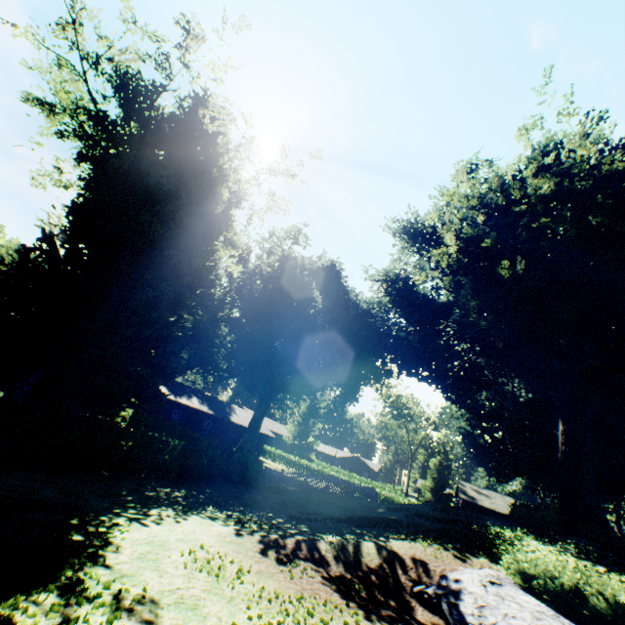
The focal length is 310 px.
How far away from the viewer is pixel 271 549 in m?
8.30

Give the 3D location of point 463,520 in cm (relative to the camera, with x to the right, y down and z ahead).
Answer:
(716, 989, 1482)

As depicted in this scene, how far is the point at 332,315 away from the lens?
3378 centimetres

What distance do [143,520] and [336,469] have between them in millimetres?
69890

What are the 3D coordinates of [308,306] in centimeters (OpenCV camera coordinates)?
(-51, -74, 3625)

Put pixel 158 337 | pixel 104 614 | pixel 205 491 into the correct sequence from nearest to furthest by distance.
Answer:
pixel 104 614 < pixel 205 491 < pixel 158 337

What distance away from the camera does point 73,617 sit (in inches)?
149

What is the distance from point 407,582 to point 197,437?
65.5 ft

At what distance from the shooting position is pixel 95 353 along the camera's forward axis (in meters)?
17.2

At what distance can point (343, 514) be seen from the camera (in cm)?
1661

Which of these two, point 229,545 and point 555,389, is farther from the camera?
point 555,389

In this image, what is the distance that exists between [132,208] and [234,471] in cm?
1771

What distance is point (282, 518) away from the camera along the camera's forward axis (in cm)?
1233

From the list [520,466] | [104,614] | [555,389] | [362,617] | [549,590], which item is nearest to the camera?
[104,614]

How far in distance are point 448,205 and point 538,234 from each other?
10.8 meters

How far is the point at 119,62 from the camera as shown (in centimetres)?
1473

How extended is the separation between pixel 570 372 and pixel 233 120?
24246mm

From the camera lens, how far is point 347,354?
1426 inches

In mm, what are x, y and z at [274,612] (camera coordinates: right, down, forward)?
(-658, 5259, 5473)

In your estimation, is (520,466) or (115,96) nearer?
(115,96)

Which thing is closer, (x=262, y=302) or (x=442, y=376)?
(x=442, y=376)

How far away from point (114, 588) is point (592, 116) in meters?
23.2

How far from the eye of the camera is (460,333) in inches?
971
